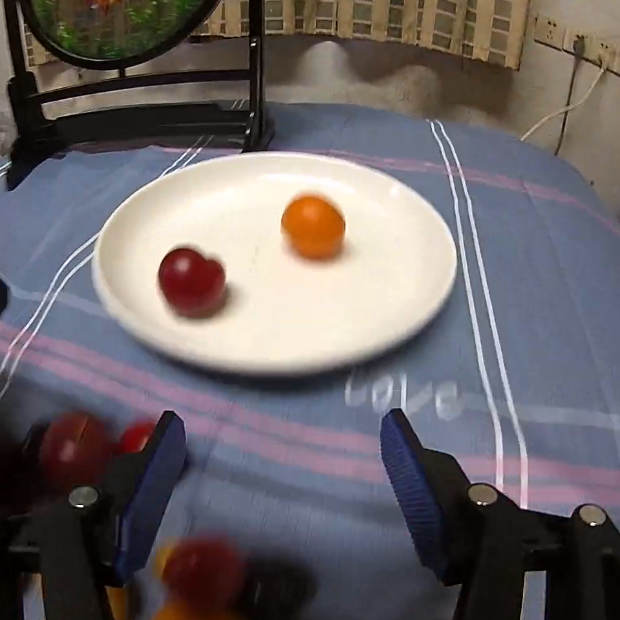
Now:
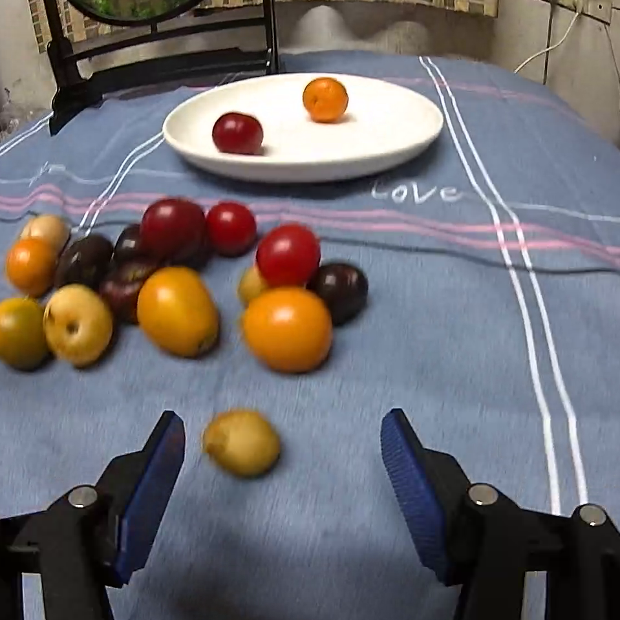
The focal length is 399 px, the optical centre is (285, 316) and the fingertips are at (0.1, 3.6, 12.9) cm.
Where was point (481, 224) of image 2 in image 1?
[480, 461]
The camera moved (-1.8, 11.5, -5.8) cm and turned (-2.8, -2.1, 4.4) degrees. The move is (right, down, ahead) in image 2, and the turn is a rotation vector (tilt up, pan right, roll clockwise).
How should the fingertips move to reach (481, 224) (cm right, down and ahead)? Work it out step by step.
In image 1: (480, 461)
Lens distortion: too large to triangulate
Depth by eye: about 22.9 cm
Right of the camera: about 12.6 cm
Down from the camera: about -5.9 cm
From the fingertips = (right, down, depth) - fingertips = (12.6, -5.9, 22.9) - (0.1, 3.6, 12.9) = (12.5, -9.5, 10.0) cm
Between the fingers? no
